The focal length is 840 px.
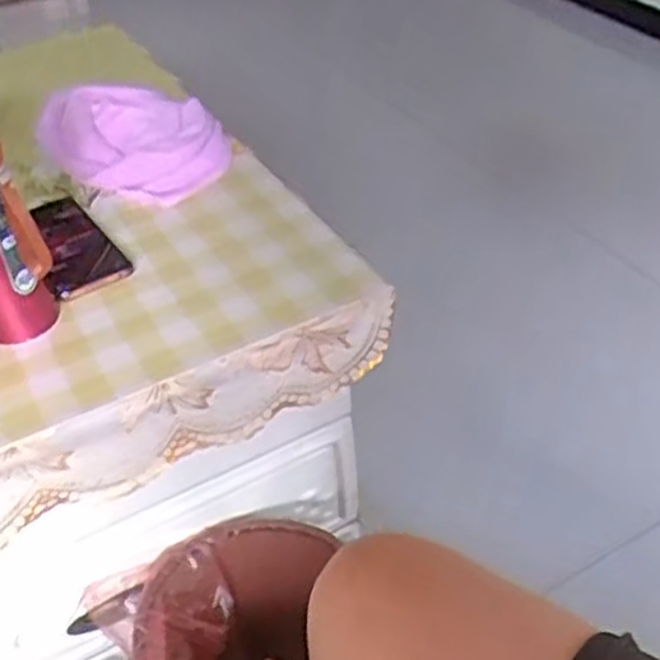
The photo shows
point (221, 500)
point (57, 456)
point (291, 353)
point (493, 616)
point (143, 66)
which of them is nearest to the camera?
point (493, 616)

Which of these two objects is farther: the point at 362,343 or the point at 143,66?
the point at 143,66

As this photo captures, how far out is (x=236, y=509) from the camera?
2.987 feet

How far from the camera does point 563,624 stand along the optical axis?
1.746ft

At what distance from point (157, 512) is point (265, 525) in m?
0.12

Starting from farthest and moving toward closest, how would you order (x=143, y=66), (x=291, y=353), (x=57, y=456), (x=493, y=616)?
(x=143, y=66) > (x=291, y=353) > (x=57, y=456) > (x=493, y=616)

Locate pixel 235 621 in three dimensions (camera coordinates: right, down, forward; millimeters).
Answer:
(-100, 307, 880)

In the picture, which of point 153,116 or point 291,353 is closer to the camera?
point 291,353

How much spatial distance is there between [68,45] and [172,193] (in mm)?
489

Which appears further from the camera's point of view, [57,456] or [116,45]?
[116,45]

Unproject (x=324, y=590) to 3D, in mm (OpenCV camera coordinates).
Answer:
(-4, 178, 568)

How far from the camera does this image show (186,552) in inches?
33.43

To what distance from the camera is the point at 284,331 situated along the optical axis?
73.8cm

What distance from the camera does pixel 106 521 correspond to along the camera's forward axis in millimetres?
868

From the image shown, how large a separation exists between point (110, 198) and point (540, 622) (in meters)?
0.61

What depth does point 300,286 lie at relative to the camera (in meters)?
0.79

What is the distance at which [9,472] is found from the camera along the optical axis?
0.67m

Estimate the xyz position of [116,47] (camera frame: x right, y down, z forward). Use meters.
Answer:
(-0.301, -0.398, 1.208)

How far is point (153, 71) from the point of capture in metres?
1.14

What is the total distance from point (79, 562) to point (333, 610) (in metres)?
0.39

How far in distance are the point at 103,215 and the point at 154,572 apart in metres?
0.37

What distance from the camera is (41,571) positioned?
2.733 ft

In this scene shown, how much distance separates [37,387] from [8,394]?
23 mm
